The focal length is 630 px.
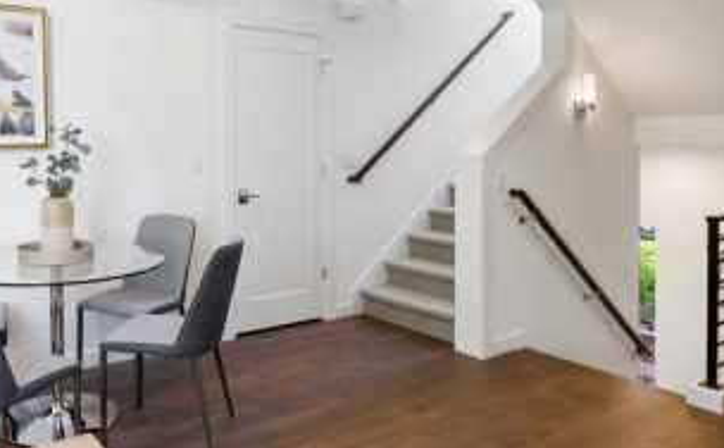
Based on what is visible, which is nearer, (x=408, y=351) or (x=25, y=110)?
(x=25, y=110)

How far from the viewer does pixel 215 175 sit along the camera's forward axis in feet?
12.8

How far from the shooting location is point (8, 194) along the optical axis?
301cm

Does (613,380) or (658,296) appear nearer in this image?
(613,380)

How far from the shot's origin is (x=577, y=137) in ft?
15.9

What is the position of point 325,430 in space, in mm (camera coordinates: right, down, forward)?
(-198, 912, 3022)

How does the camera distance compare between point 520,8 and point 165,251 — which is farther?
point 520,8

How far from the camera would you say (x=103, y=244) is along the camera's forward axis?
316 cm

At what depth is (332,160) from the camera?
4595mm

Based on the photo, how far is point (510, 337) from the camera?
430cm

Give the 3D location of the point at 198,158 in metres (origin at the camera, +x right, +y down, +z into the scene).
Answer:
(-1.03, -0.41, 3.81)

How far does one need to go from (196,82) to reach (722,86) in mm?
3472

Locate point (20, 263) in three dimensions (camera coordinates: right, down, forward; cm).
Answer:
(-145, 18, 248)

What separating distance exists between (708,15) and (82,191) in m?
3.82

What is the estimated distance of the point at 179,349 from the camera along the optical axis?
2550mm

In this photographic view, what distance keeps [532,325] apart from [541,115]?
54.0 inches

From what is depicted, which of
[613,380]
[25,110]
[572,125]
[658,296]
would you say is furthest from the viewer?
[658,296]

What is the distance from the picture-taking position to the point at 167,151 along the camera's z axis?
3.66 m

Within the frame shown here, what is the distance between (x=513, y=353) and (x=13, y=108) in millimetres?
3267

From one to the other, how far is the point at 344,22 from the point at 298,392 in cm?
258

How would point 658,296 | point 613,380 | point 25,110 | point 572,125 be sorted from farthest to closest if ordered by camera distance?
point 658,296 > point 572,125 > point 613,380 > point 25,110

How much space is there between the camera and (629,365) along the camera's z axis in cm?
562

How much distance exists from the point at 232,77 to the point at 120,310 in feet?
5.44
